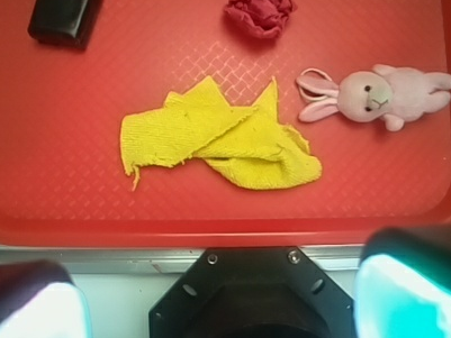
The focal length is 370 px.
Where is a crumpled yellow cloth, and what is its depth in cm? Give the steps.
Pixel: (218, 139)
Edges: (120, 132), (300, 134)
Span in pixels = √((300 - 120)² + (134 - 132)²) = 180 px
Actual span ≈ 13.2 cm
Distance = focal length × actual span / span in pixels = 370 × 13.2 / 180 = 27.1 cm
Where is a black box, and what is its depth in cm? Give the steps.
Pixel: (64, 11)
Edges: (35, 5), (95, 22)
Span in pixels = √((95 - 35)² + (22 - 5)²) = 62 px
Actual span ≈ 4.4 cm
Distance = focal length × actual span / span in pixels = 370 × 4.4 / 62 = 26.3 cm
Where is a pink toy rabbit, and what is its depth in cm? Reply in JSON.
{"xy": [378, 97], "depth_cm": 26.1}
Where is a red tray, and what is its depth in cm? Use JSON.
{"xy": [222, 216], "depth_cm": 28.0}
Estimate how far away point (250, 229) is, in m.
0.273
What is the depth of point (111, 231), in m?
0.271
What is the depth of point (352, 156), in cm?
28.3
